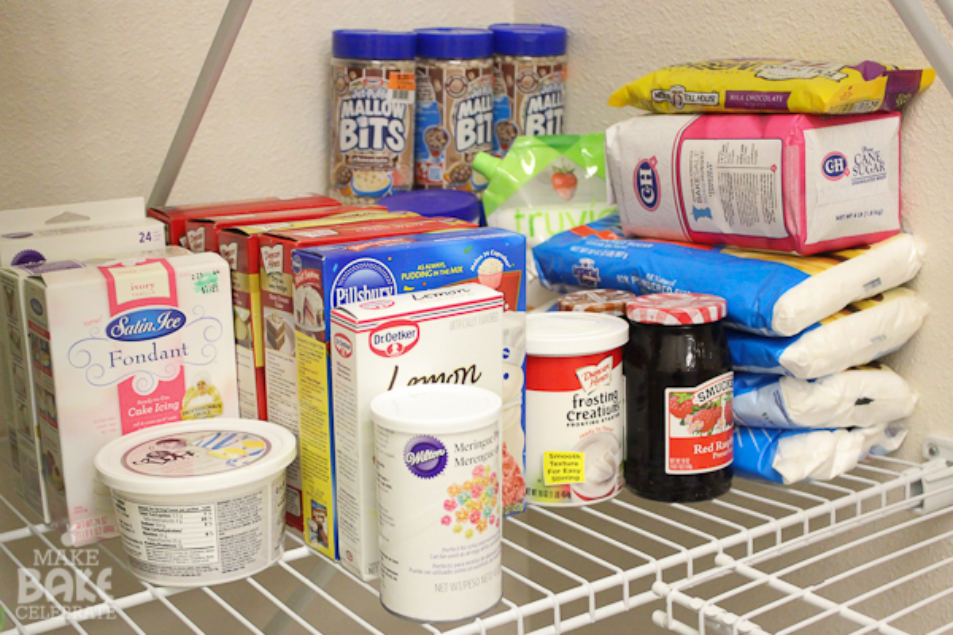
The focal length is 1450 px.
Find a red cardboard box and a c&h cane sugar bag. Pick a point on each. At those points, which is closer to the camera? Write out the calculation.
Red cardboard box: pixel (294, 316), depth: about 85.0 cm
C&h cane sugar bag: pixel (758, 180), depth: about 94.9 cm
Compare the depths: 85.0 < 94.9
Closer to the camera: red cardboard box
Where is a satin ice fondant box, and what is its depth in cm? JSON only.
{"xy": [123, 369], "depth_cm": 85.5}
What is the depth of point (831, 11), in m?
1.020
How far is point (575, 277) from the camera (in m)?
1.056
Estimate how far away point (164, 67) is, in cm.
112.3
